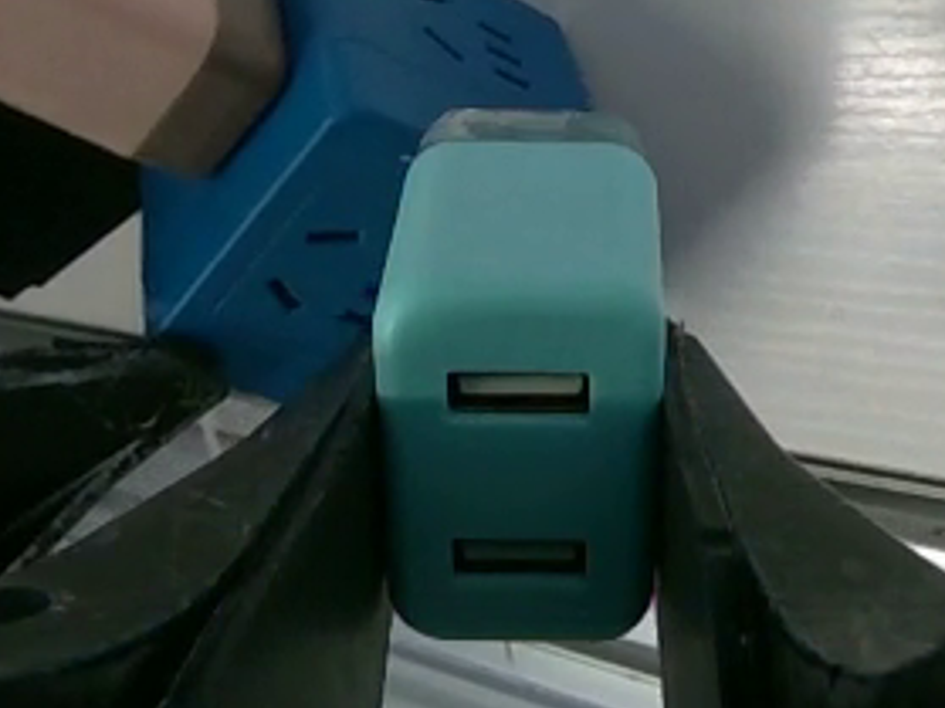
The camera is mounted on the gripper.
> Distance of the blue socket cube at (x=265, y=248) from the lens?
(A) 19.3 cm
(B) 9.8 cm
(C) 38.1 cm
(A) 19.3 cm
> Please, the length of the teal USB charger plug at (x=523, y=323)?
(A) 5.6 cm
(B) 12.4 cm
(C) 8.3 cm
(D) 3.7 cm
(A) 5.6 cm
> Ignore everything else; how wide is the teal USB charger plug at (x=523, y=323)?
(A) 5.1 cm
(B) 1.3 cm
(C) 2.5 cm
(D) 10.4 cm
(C) 2.5 cm
